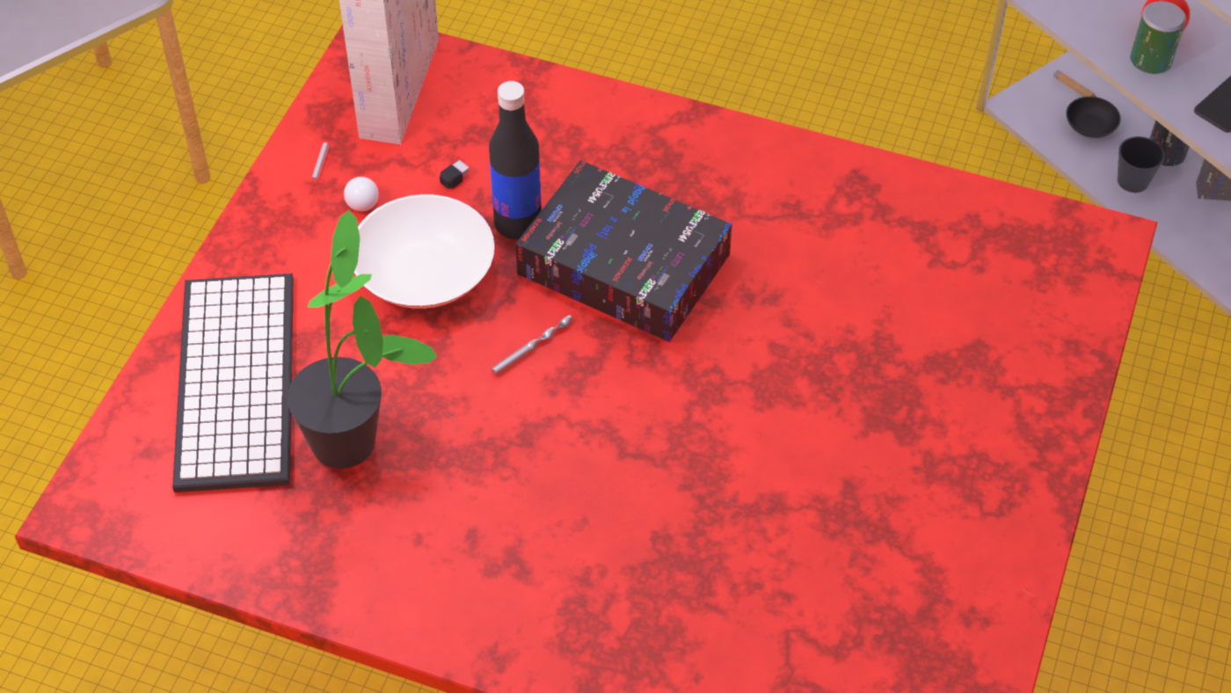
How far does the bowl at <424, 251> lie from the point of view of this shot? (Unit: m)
2.46
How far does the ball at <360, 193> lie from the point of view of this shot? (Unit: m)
2.47
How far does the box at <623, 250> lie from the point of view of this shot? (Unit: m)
2.39
